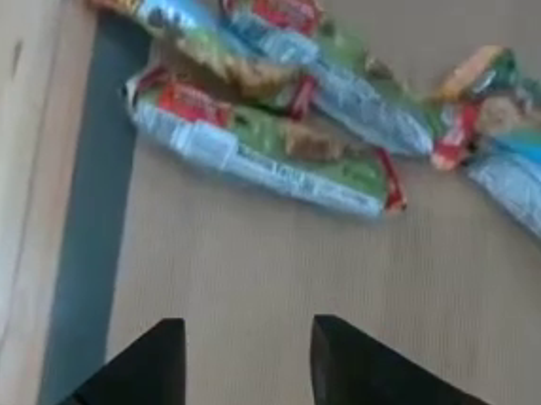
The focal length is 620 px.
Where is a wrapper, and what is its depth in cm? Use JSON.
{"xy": [244, 142], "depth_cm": 25.7}
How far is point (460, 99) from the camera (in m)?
0.282
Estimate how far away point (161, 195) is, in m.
0.278
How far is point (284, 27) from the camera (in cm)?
26.9
